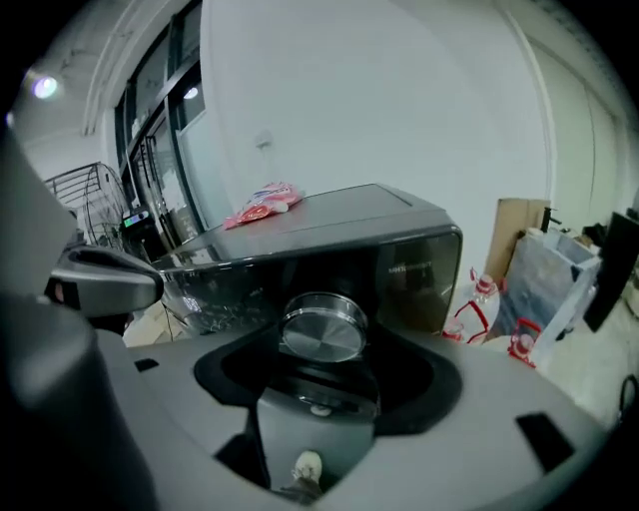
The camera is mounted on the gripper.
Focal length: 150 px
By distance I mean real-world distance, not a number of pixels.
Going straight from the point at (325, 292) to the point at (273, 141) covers 0.93m.
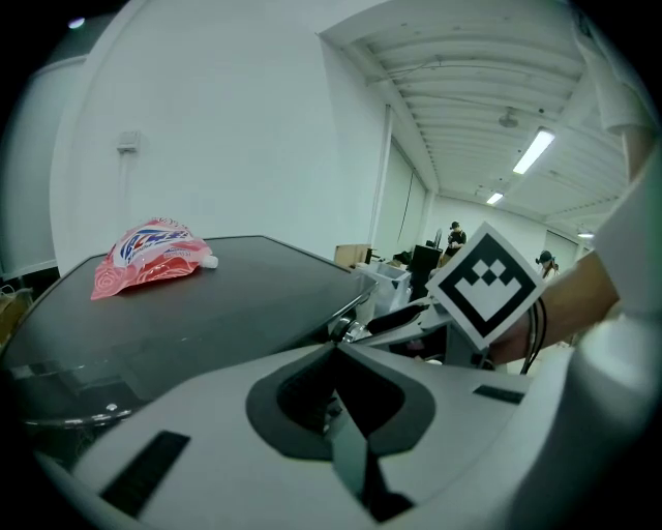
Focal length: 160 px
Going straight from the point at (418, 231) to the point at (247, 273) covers 4.18m.
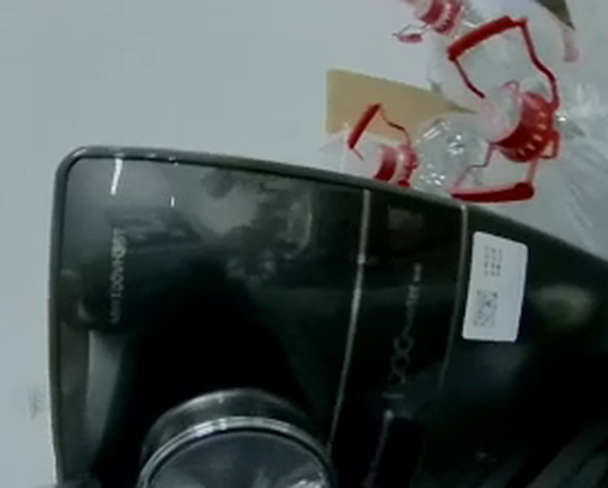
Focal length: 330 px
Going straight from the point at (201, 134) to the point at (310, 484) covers 0.84m.
